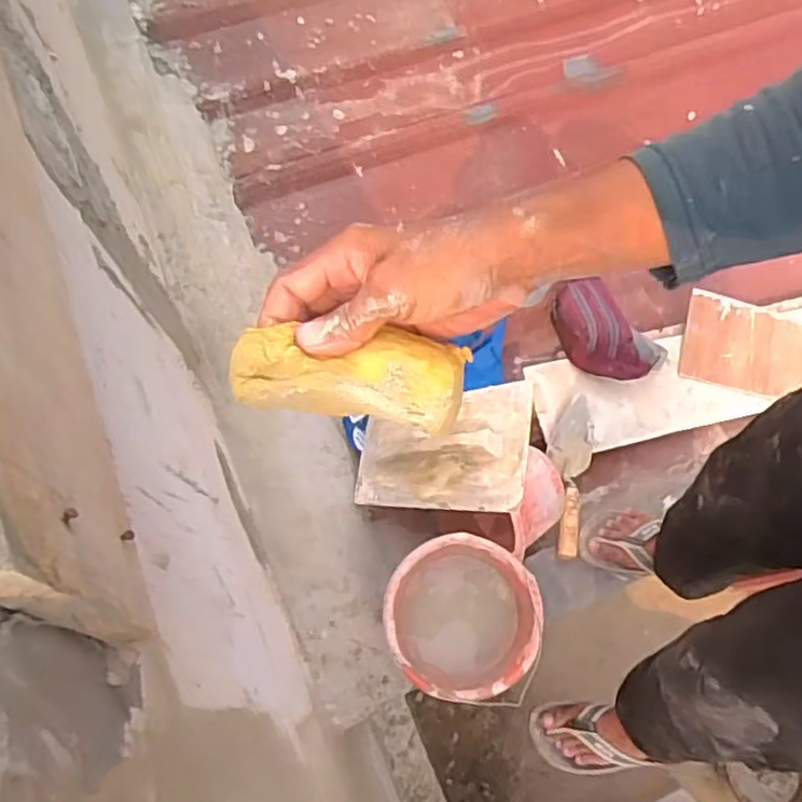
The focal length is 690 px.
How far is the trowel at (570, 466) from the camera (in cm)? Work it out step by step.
Opposite edges: (577, 394), (559, 557)
Actual span: about 31.5 cm
Span in the image = sqrt((577 - 559)^2 + (557 - 394)^2) = 164 px
Depth = focal length * actual span / span in the image = 690 * 31.5 / 164 = 132.5 cm
